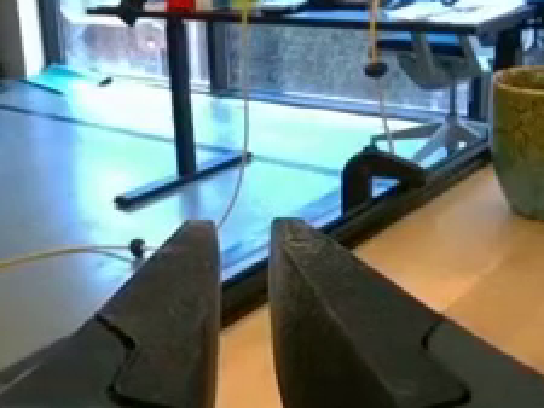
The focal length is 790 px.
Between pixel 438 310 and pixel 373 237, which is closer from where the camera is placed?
pixel 438 310

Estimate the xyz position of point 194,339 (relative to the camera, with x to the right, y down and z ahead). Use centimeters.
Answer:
(-0.7, 1.2, 7.2)

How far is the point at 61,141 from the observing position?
3607mm

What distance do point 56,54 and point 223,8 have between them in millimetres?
2493

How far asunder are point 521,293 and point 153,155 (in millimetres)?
2910

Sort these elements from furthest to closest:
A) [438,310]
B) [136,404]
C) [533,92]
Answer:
[533,92] → [438,310] → [136,404]

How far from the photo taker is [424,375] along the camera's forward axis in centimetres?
6.8

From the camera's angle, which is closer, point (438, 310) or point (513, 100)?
point (438, 310)

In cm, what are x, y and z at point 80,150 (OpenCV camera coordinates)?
(-87.5, -24.2, 347.8)

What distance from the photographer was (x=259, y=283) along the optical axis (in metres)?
0.56

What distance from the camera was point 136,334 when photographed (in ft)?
0.24

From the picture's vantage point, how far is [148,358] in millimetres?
68

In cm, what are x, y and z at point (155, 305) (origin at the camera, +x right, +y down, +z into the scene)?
(-1.2, 1.0, 7.9)

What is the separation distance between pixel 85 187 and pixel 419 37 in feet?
4.66

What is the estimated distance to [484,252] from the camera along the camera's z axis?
0.64 metres

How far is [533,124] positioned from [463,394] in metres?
0.63

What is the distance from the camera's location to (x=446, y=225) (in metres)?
0.69

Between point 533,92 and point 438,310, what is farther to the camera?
point 533,92

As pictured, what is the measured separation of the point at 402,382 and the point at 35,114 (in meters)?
4.24

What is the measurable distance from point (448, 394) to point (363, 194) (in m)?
0.70

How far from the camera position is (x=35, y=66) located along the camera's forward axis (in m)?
4.69

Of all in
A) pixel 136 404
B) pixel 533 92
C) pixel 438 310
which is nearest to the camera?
pixel 136 404

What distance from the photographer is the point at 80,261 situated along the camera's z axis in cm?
238.5
